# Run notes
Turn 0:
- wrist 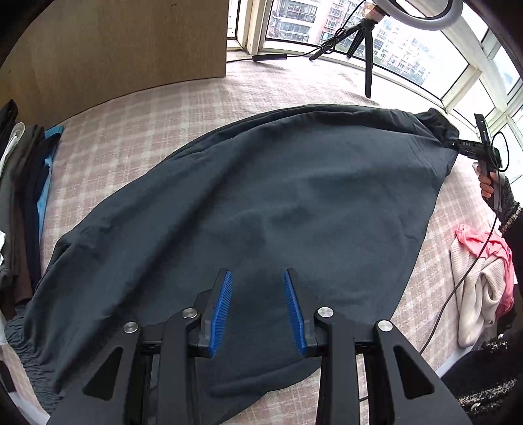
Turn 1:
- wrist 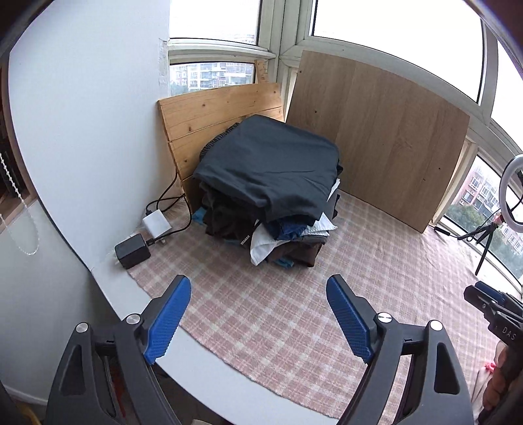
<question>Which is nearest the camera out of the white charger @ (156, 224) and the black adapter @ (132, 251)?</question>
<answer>The black adapter.</answer>
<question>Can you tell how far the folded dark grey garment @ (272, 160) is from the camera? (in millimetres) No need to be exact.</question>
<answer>352 mm.</answer>
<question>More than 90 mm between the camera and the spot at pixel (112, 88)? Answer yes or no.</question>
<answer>Yes.</answer>
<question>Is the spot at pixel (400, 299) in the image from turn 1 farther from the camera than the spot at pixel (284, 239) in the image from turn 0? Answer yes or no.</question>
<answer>Yes.</answer>
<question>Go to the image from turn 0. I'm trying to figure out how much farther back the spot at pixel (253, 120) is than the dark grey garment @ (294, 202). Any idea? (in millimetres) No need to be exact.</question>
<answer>33 mm.</answer>
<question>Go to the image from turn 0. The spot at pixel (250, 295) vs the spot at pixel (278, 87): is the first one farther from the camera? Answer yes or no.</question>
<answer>No.</answer>
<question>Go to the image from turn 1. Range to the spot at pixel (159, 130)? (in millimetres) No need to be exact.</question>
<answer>339 mm.</answer>
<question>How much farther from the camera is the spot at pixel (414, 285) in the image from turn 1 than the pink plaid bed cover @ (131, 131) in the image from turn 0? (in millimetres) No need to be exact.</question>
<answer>129 mm.</answer>
